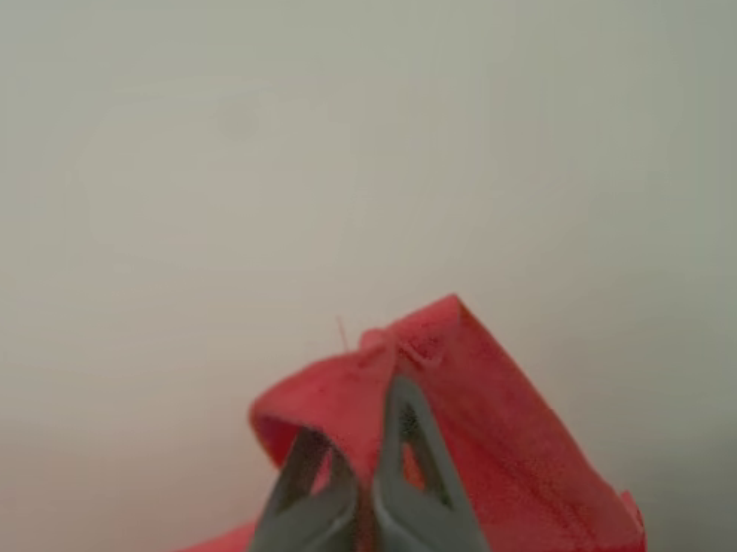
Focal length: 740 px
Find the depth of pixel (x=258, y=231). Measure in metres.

About 0.253 m

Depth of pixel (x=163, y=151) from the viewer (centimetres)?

About 24.1 cm

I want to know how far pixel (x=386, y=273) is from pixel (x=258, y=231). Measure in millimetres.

About 46 mm

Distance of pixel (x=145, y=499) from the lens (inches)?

About 12.2 in

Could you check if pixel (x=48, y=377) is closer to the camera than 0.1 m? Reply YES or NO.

NO

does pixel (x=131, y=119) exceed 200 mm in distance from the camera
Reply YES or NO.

YES

